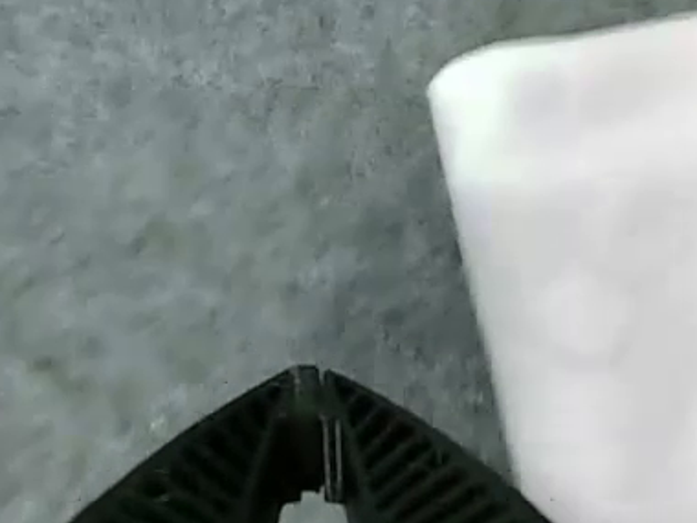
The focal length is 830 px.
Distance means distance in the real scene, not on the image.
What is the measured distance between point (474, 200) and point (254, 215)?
42mm

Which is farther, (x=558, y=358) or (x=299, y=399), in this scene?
(x=558, y=358)

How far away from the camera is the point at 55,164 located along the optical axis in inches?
6.20

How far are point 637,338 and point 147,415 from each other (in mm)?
93

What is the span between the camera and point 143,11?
16.0cm

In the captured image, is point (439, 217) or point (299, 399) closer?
point (299, 399)

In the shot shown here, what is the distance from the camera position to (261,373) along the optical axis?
15.9 cm

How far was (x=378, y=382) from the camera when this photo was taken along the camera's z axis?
161 mm

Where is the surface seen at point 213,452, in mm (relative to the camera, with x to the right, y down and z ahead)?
(-18, 25, 111)

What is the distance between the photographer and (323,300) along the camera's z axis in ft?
0.529

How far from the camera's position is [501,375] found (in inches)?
6.29

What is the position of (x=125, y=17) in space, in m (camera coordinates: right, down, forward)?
(-0.042, -0.046, 0.160)

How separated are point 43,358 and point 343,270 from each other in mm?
58

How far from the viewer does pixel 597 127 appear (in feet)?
0.534

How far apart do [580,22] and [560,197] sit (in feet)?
0.125

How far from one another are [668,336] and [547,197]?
0.115 ft

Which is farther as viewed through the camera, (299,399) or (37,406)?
(37,406)

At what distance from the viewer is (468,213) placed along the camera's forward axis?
16.0cm

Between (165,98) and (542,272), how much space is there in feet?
0.259

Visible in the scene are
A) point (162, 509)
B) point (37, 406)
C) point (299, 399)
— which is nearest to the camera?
point (162, 509)

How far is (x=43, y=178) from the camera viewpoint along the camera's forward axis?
0.517 feet

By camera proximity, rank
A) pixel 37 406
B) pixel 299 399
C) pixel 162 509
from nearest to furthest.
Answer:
pixel 162 509
pixel 299 399
pixel 37 406

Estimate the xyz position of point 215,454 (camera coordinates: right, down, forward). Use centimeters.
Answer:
(-1.7, 2.5, 11.0)
